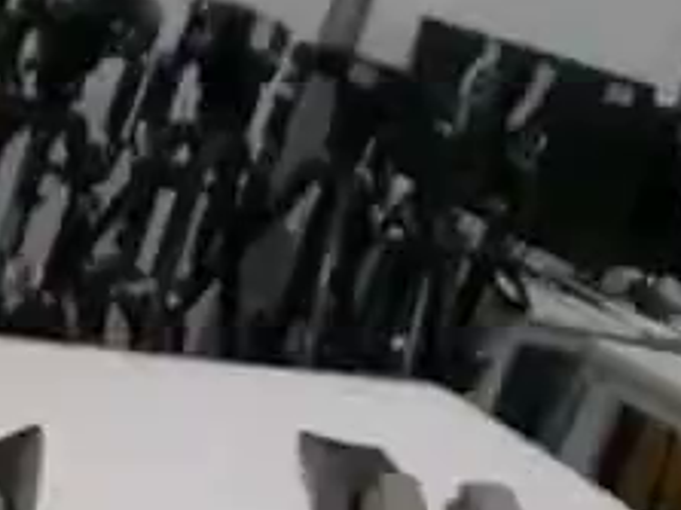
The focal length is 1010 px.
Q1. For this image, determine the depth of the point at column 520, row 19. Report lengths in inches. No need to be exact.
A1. 96 inches.

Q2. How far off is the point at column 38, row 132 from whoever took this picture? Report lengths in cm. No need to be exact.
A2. 120 centimetres.

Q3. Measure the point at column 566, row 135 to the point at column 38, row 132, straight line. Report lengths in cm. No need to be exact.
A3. 105 centimetres.

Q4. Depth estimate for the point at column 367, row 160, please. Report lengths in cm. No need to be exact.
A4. 161 centimetres.

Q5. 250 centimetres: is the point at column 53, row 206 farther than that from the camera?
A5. Nope.

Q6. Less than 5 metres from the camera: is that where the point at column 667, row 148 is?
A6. Yep.

